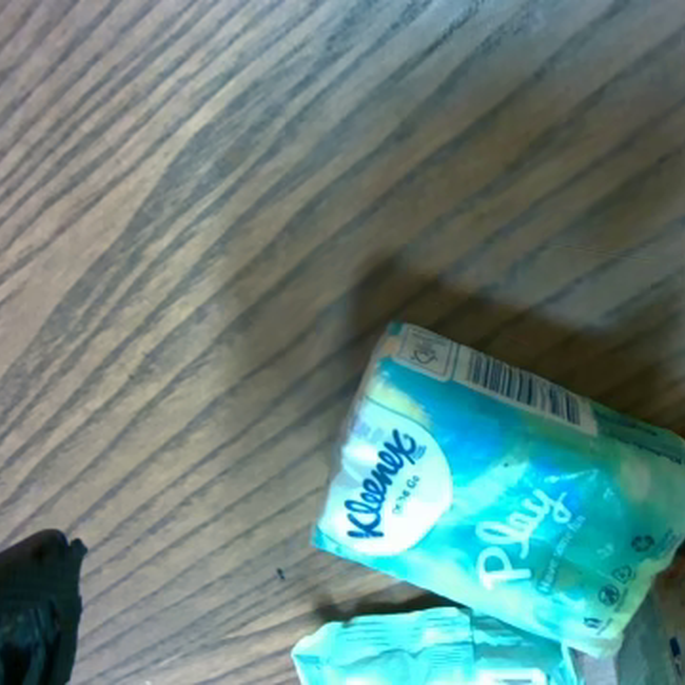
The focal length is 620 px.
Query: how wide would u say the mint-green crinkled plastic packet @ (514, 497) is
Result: 7.3 cm
